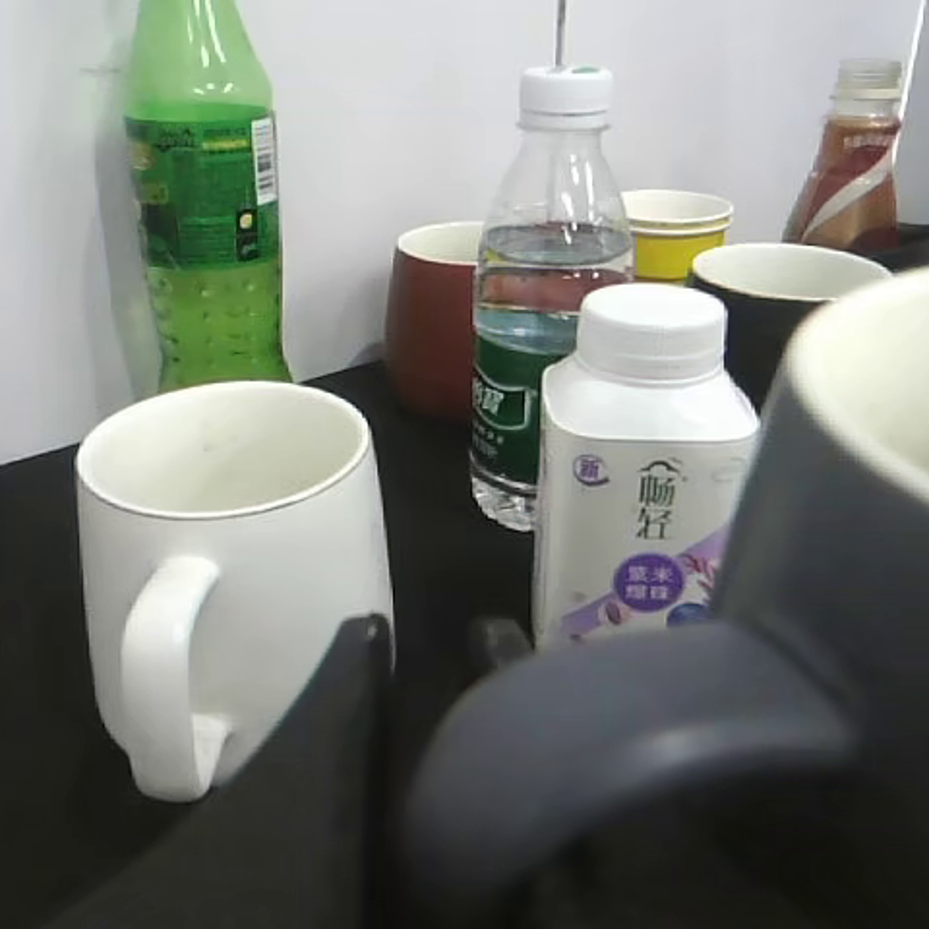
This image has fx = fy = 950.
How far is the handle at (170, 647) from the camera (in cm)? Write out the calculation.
Real span: about 5.5 cm
Endpoints: (164, 562), (182, 800)
Span in the image = sqrt((182 - 164)^2 + (800 - 562)^2) = 239 px
Depth = focal length * real span / span in the image = 950 * 5.5 / 239 = 21.9 cm
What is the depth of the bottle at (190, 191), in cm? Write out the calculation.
Real span: about 5.5 cm
Endpoints: (138, 196), (277, 185)
Span in the image = sqrt((277 - 138)^2 + (196 - 185)^2) = 139 px
Depth = focal length * real span / span in the image = 950 * 5.5 / 139 = 37.6 cm
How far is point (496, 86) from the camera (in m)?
0.53
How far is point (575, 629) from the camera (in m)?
0.27
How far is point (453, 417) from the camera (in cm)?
44.7
